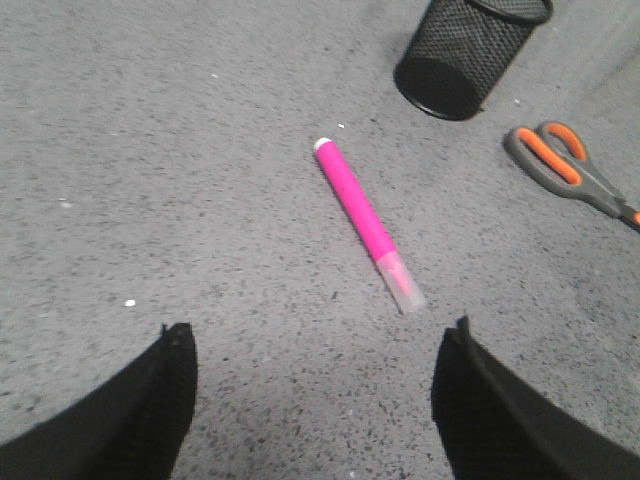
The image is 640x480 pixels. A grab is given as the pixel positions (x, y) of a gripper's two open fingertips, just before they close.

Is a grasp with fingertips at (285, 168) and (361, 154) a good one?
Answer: No

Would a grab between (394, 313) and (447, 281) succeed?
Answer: No

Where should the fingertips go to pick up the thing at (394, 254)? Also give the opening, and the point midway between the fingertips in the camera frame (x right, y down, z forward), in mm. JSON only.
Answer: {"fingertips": [[336, 228], [384, 217]], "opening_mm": 36, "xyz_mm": [26, 2, 311]}

